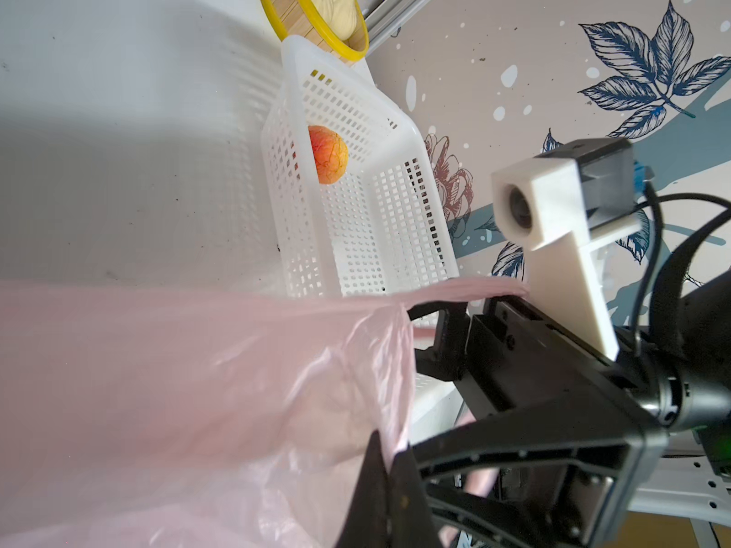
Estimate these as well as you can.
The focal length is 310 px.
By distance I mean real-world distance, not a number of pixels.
> Work out how far the spot at (243, 161) is from the spot at (351, 83). Tell me briefly.
roughly 15.1cm
> What is the depth value of the spot at (394, 164)? Tell me briefly.
Roughly 47.1cm.
> Give me the direct distance from the spot at (509, 29) to the spot at (713, 359). Tell me briefly.
It comes to 62.7cm.
